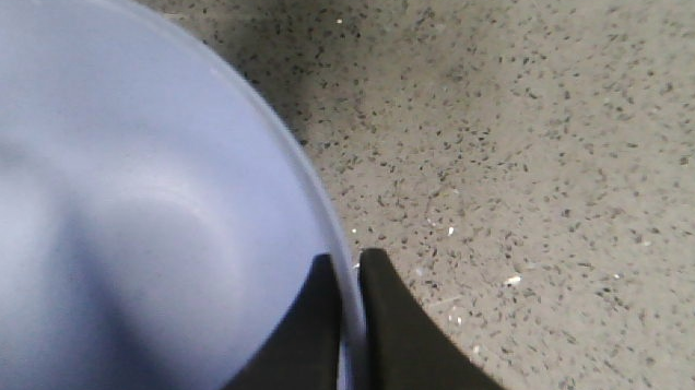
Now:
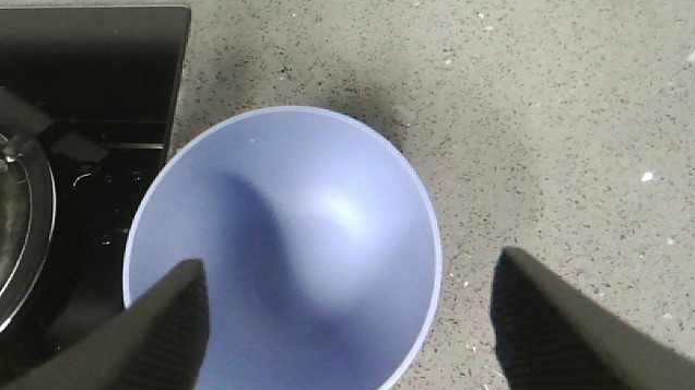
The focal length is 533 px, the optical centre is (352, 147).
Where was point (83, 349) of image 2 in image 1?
on the gripper
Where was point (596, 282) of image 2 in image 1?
[638, 225]
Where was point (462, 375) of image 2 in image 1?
hidden
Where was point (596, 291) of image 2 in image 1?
[637, 238]
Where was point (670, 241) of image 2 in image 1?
out of view
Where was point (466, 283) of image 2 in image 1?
[451, 231]
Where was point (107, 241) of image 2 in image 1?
out of view
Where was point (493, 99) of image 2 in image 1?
out of view
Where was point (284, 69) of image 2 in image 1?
out of view
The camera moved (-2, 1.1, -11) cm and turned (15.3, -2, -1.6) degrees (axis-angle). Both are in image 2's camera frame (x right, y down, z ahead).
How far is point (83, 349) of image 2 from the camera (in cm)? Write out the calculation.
Match in image 1: it moves with the camera, so can't triangulate
Depth by eye ≈ 7.9 cm
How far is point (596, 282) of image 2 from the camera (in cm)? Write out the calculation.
Match in image 1: (638, 225)
Lens distortion: small
Without the rotation = (638, 225) rotated by (-15.3, 2, 1.6) degrees = (683, 393)
Shift in y = 393 - 282 = 111 px
Pixels from centre = 393 - 147 = 246 px
Depth = (focal length * move down - pixels from centre * move ahead) / shift = (533 * 1.1 - 246 * (-11)) / 111 = (586.3 - (-2706)) / 111 = 3292.3 / 111 = 29.7 cm
